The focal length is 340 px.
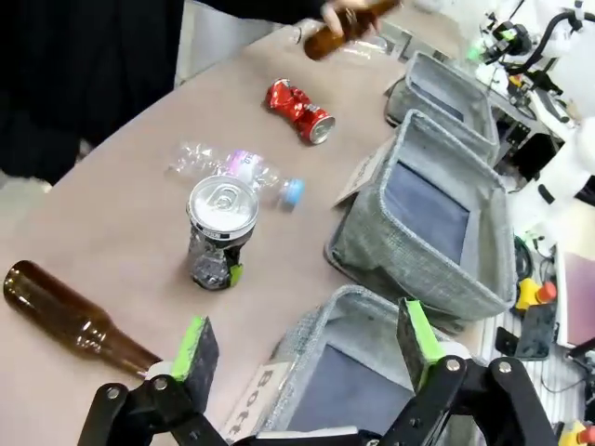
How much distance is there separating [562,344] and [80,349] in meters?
0.897

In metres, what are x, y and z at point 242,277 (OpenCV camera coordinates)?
(-0.062, 0.054, 0.368)

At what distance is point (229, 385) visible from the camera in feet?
0.980

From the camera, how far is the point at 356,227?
0.371m

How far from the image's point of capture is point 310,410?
300mm

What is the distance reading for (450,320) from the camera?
38.4 cm

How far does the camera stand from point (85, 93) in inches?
16.61

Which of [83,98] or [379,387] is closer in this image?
[379,387]

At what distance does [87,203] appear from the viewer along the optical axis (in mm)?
359

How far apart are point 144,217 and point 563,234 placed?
1066 mm

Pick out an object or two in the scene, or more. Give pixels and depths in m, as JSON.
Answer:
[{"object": "Pepsi can", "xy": [221, 233], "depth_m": 0.247}]

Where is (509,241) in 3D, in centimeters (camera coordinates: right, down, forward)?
(30.2, 1.7, 41.7)

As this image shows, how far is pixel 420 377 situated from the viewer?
102mm

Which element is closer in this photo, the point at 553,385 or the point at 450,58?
the point at 553,385

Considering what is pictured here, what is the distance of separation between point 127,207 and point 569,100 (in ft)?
10.365

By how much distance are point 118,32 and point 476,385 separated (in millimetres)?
573

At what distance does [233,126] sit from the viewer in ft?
1.651
